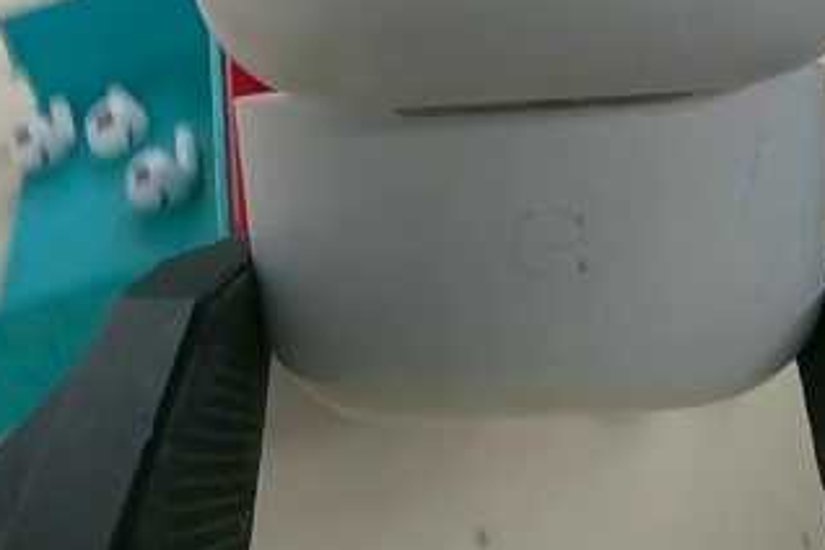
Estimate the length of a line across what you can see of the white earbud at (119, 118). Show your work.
Real size ≈ 2.0 cm
Endpoints: (91, 147), (137, 101)
Size in the image = √((137 − 91)² + (147 − 101)²) = 65 px
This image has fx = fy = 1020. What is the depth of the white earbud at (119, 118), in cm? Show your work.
Depth = focal length × real size / size in the image = 1020 × 2.0 / 65 = 31.4 cm
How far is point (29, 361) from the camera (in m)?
0.217
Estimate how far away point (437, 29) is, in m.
0.075
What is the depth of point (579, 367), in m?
0.085
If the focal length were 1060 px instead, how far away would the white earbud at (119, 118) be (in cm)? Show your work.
Depth = focal length × real size / size in the image = 1060 × 2.0 / 65 = 32.6 cm
